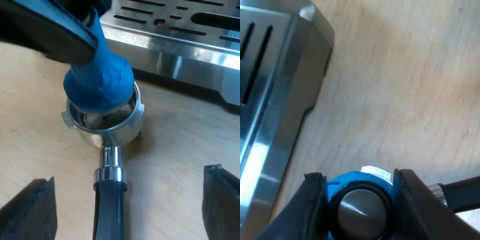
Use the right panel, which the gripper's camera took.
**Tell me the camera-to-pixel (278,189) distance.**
roughly 0.237 m

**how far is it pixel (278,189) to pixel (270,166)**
roughly 0.024 m

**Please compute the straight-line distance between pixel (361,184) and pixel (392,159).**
roughly 0.150 m

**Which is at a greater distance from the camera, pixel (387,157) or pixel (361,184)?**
pixel (387,157)

